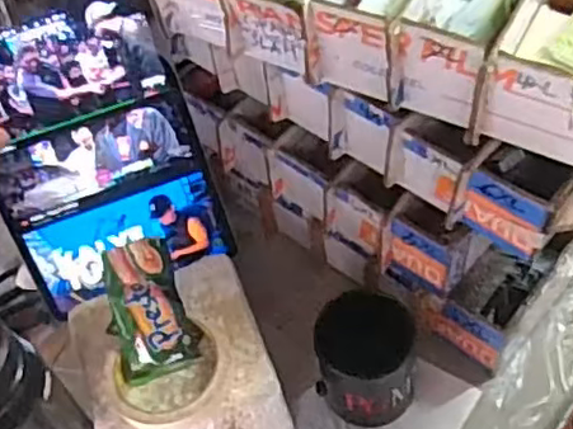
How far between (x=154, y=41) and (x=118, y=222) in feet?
0.48

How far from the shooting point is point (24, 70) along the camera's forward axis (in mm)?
579

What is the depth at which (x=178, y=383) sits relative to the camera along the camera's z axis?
58.9 cm

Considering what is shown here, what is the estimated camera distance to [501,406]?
2.154 ft

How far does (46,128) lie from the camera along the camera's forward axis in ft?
1.96

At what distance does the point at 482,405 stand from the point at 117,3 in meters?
0.44

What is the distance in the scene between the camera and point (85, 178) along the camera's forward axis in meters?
0.61

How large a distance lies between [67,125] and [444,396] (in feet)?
1.27

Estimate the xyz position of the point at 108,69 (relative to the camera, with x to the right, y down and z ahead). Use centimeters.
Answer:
(-13.2, -10.8, 59.3)

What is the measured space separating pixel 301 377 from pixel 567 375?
0.24 meters

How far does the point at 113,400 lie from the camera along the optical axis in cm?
57.6

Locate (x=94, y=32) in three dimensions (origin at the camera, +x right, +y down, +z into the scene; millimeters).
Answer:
(-139, -132, 580)

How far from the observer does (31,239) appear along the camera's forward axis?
624 millimetres

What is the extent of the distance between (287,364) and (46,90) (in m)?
0.31

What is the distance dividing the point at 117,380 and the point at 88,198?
147mm

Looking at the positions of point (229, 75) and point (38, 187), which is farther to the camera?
point (229, 75)

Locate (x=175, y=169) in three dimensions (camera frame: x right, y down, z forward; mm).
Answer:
(-88, -36, 632)

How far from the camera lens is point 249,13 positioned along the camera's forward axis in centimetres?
54.6

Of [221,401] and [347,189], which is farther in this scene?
[347,189]

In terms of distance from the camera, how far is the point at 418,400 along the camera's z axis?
26.42 inches

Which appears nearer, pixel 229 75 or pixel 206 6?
pixel 206 6
